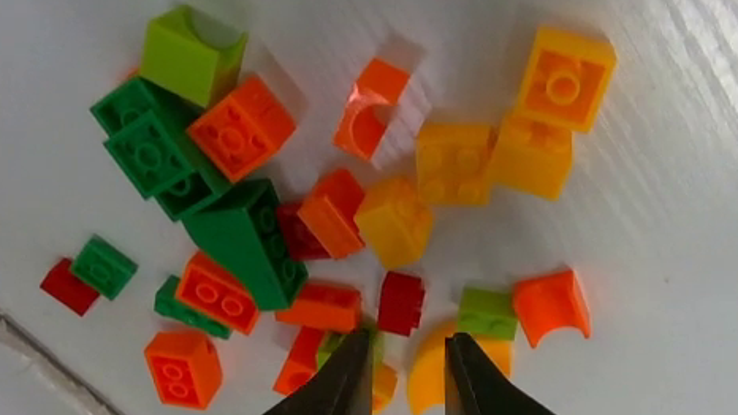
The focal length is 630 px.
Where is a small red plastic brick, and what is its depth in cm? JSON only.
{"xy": [60, 284], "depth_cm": 19.0}
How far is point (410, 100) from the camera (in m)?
0.14
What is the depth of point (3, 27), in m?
0.15
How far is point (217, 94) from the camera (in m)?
0.14
